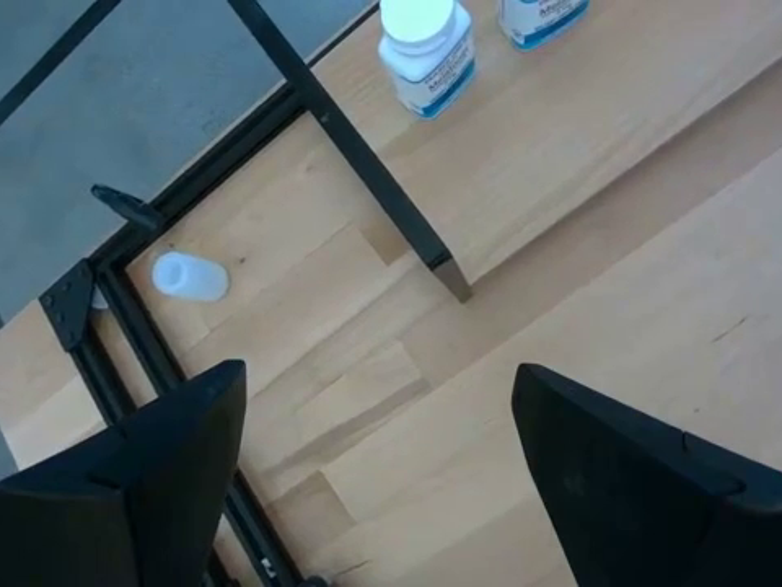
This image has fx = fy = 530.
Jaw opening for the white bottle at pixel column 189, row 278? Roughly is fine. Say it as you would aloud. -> three centimetres
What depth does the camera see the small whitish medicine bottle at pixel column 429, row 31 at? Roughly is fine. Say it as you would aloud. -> twenty-eight centimetres
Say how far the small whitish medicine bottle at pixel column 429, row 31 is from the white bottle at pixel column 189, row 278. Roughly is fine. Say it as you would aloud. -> twenty-three centimetres
